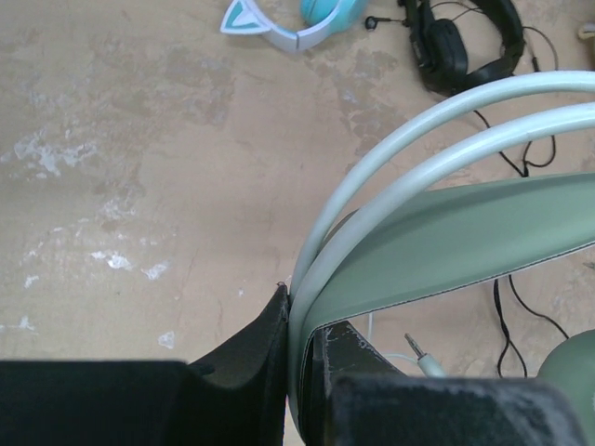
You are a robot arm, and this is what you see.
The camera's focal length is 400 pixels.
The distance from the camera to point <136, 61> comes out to 42.9 cm.
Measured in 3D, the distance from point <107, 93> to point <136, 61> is 4.5 cm.
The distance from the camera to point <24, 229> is 38.9 cm.
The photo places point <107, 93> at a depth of 41.9 cm.
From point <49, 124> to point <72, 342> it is 20.9 cm.
